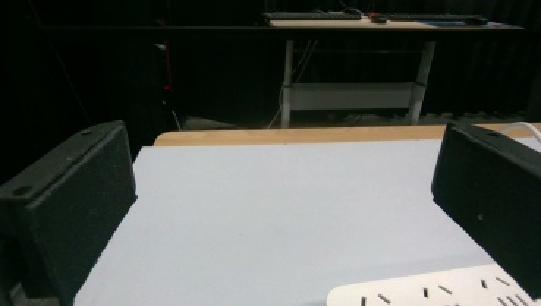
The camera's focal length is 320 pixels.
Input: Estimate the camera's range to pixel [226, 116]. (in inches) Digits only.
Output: 86.1
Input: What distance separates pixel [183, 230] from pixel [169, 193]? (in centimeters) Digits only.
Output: 6.5
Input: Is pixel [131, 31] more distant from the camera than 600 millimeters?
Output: yes
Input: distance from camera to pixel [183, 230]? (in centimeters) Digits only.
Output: 28.8
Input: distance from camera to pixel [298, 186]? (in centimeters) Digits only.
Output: 36.1
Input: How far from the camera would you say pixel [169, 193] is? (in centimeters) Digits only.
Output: 33.9
